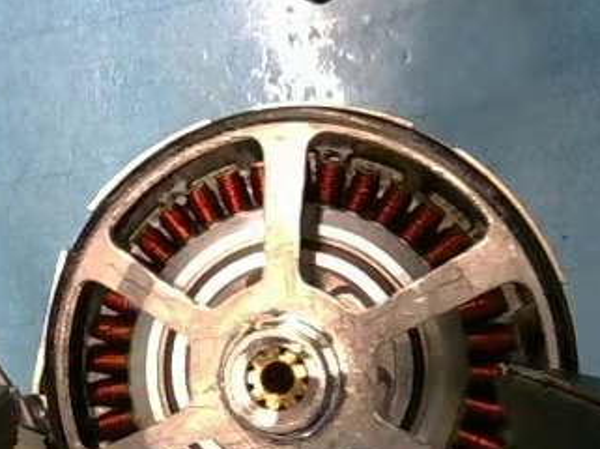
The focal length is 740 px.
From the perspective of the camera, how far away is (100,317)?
134 millimetres

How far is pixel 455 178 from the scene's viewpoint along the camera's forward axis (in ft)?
0.384

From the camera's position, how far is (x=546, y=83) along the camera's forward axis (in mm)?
180

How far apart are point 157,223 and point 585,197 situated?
9.7cm

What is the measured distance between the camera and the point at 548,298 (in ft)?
0.378

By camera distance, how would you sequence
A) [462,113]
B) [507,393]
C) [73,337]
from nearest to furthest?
[507,393] < [73,337] < [462,113]

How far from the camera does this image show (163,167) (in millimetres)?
128

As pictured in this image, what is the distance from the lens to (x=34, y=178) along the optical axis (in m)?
0.196

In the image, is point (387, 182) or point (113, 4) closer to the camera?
point (387, 182)

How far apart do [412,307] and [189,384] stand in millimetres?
39

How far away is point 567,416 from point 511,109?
0.102m

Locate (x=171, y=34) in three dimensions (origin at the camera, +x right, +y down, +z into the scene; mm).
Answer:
(-34, -50, 197)

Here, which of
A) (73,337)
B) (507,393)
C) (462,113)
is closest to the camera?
(507,393)

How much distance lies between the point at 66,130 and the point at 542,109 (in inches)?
4.66

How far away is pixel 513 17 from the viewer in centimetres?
18.3

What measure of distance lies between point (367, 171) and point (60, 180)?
0.336 feet

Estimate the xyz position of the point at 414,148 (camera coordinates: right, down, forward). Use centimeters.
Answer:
(1.7, -1.1, 11.9)

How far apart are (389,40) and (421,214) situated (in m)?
0.078

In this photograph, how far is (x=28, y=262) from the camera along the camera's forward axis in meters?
0.190

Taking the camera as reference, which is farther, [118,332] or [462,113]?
[462,113]

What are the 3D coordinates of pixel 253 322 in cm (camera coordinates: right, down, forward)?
(-0.8, 1.6, 12.0)

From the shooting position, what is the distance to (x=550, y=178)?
0.576 feet
